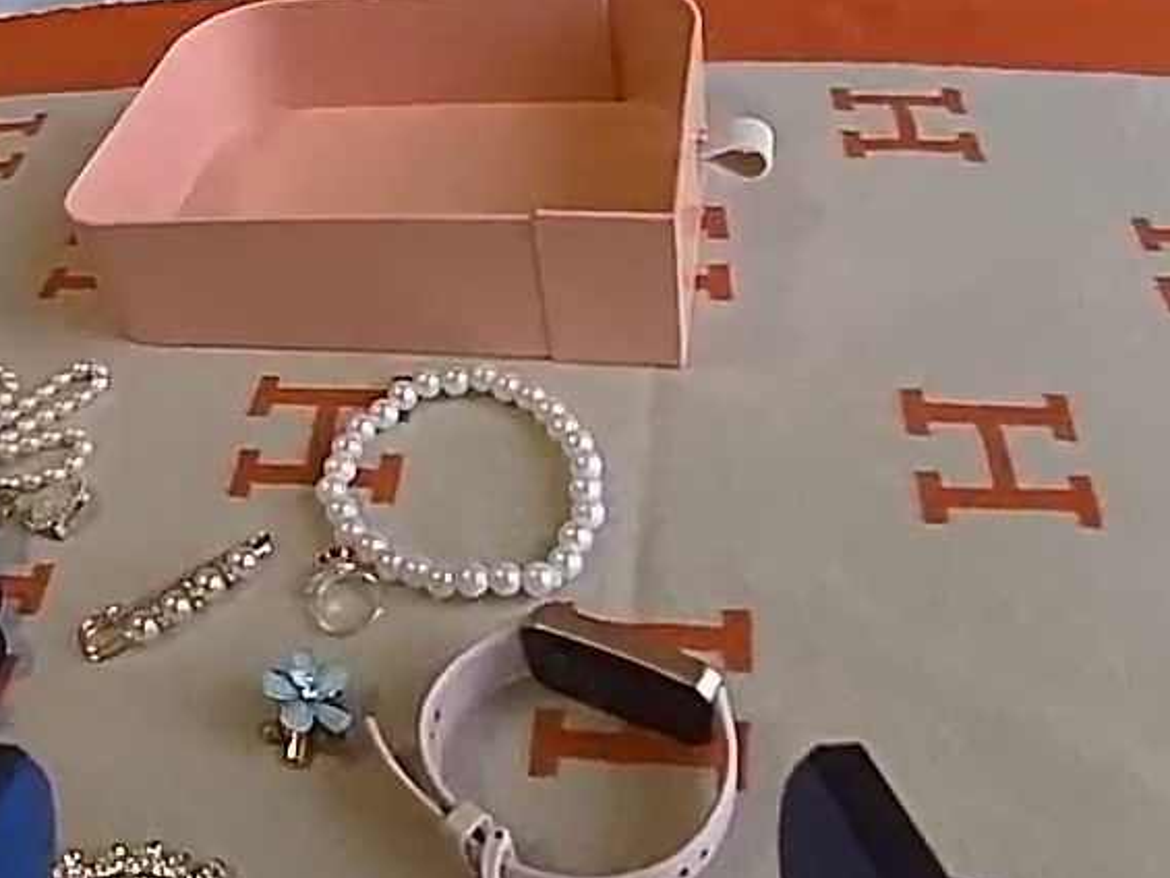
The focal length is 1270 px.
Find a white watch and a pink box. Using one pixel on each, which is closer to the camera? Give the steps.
White watch: at (613, 667), depth ≈ 24.7 cm
Pink box: at (371, 172), depth ≈ 41.3 cm
Compare the depths: 24.7 < 41.3
Closer to the camera: white watch
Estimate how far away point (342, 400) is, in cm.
34.2
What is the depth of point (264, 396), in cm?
34.9
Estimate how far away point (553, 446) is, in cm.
31.8
